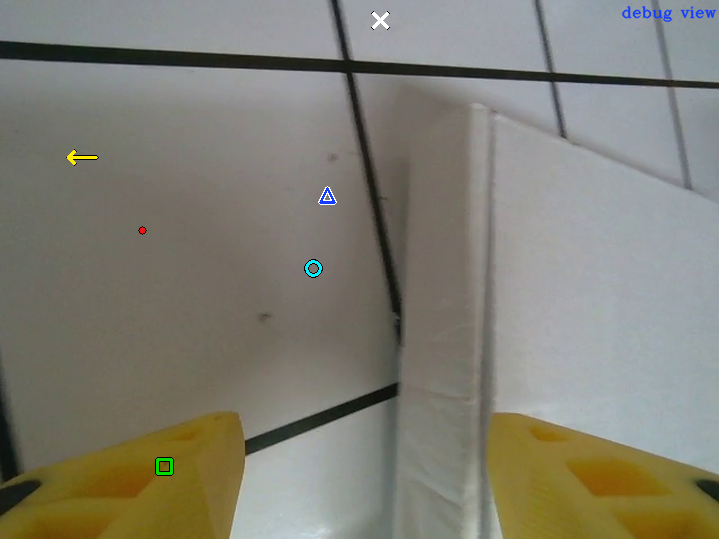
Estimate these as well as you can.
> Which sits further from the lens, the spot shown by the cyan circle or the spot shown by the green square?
The spot shown by the cyan circle
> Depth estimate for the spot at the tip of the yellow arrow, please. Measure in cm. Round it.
10 cm
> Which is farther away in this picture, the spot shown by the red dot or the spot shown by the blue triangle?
The spot shown by the blue triangle
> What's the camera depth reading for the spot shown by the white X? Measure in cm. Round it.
14 cm
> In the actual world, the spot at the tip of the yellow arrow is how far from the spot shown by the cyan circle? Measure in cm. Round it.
6 cm
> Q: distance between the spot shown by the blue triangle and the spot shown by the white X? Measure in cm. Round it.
6 cm
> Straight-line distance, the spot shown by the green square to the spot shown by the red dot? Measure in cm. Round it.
6 cm
